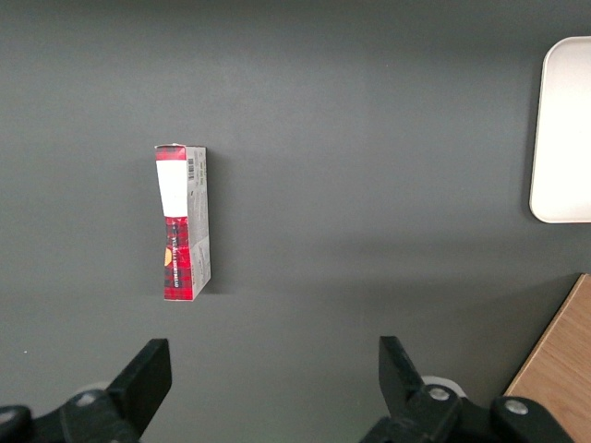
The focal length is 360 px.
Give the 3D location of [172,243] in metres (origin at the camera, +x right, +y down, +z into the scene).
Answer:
(-0.167, 0.022, 0.475)

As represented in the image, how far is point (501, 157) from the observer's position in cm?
53.2

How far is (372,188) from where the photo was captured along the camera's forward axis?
0.541 metres

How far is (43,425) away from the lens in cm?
9.4

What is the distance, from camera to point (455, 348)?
1.950 feet

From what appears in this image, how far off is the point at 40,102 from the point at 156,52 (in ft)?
0.610

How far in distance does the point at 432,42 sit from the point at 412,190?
0.685ft

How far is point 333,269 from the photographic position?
56.6 cm

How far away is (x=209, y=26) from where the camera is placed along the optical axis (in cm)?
49.8

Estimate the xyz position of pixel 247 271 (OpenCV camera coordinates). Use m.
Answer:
(-0.079, 0.072, 0.566)

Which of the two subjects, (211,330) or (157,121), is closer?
(157,121)

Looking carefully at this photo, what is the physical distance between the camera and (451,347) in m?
0.594

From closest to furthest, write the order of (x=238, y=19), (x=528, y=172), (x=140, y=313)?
(x=238, y=19) < (x=528, y=172) < (x=140, y=313)

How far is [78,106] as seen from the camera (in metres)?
0.515

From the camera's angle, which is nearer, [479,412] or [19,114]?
[479,412]

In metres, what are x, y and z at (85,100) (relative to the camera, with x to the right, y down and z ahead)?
(-0.307, -0.182, 0.514)

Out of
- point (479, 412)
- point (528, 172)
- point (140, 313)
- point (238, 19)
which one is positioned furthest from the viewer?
point (140, 313)

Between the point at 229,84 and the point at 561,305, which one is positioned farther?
the point at 561,305

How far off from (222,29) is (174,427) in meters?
0.649

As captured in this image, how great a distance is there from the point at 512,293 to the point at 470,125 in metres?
0.276

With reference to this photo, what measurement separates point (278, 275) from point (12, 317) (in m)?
0.438

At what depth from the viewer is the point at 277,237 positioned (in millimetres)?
556

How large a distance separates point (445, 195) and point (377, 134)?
14.0 centimetres
